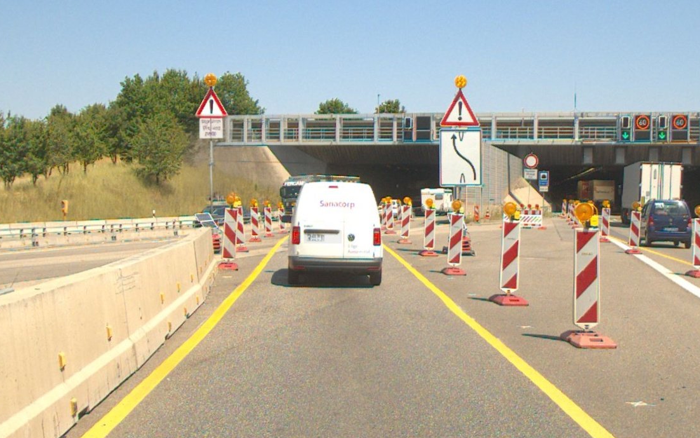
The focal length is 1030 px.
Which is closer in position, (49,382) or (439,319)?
(49,382)

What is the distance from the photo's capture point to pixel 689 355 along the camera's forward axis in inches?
427

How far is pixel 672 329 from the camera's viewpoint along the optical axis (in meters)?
13.0

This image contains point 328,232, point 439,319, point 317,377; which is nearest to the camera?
point 317,377

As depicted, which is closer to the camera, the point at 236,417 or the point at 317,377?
the point at 236,417

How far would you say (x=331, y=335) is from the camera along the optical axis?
1212 cm

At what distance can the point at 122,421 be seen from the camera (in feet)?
23.8

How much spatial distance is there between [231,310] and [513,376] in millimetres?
6057

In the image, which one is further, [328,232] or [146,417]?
[328,232]

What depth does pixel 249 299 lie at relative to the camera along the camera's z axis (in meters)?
15.9

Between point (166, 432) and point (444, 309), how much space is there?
28.3 feet

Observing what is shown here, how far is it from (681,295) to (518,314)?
4.87 meters

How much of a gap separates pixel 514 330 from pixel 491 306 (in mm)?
3224

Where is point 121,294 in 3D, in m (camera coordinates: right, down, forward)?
(-2.01, 0.63, 9.05)

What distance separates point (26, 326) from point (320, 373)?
356cm

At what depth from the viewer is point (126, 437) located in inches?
266

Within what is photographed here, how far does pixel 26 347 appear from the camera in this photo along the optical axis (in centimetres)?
619

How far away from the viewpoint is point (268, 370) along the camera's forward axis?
957 centimetres

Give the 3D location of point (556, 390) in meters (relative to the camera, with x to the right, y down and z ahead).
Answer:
(1.73, 1.37, 8.58)

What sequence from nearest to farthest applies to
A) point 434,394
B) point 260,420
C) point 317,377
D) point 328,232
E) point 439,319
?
1. point 260,420
2. point 434,394
3. point 317,377
4. point 439,319
5. point 328,232

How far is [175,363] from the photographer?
9811 mm

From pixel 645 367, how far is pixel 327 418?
3878mm

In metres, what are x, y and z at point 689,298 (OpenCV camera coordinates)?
(5.82, 1.30, 17.49)
